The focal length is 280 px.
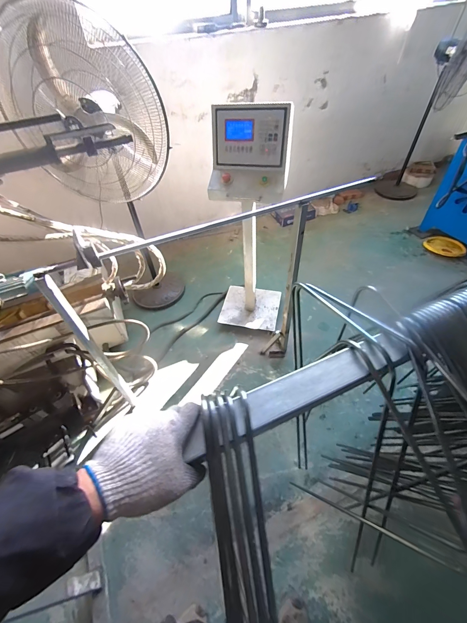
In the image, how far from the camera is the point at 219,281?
2.35 metres

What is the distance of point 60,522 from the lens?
26.3 centimetres

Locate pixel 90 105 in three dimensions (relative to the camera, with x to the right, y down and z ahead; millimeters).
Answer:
(-664, -961, 1236)

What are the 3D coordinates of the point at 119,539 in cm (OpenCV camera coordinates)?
(-49.3, 97.8, 122.7)

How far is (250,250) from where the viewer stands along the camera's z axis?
1.62 meters

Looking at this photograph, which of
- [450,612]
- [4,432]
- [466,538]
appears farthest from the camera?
[4,432]

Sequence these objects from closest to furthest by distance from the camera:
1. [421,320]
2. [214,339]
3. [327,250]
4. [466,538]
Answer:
1. [466,538]
2. [421,320]
3. [214,339]
4. [327,250]

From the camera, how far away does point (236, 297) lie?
81.07 inches

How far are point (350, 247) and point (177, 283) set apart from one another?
155.6 centimetres

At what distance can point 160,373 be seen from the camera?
1.71 m

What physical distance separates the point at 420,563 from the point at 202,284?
76.78 inches

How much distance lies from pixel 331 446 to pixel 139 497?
4.403 feet

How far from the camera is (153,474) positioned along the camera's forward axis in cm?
32.0

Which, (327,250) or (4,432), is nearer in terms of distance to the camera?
(4,432)

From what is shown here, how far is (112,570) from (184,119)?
2.66m

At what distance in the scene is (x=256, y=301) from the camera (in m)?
2.01

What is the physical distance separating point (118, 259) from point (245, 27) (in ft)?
6.13

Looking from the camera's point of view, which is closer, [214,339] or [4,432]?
[4,432]

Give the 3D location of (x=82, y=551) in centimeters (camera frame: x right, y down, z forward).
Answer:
(-15.3, 24.1, 28.7)

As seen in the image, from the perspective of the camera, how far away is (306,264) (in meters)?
2.69

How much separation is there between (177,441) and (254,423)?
10.7 centimetres

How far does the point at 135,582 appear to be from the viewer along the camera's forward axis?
1151 mm

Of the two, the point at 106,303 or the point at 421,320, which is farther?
the point at 106,303
